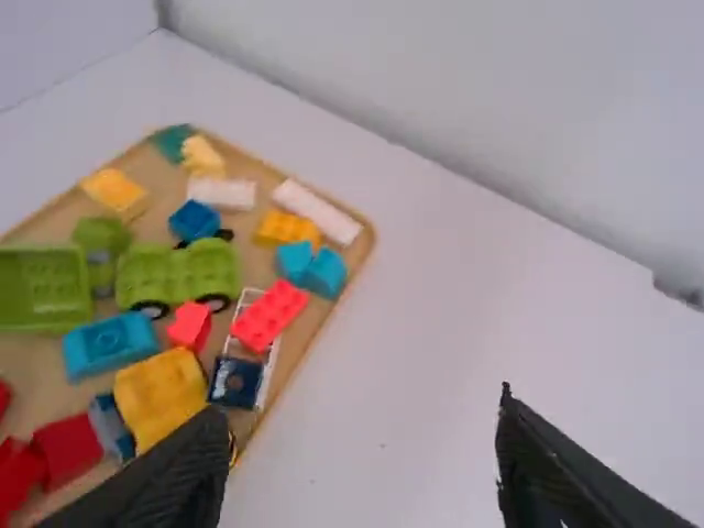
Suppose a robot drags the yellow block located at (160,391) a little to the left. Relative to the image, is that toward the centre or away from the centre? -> Away from the centre
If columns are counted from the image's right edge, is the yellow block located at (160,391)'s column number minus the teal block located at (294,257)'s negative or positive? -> Positive
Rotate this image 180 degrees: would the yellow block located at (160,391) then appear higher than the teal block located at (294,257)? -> Yes
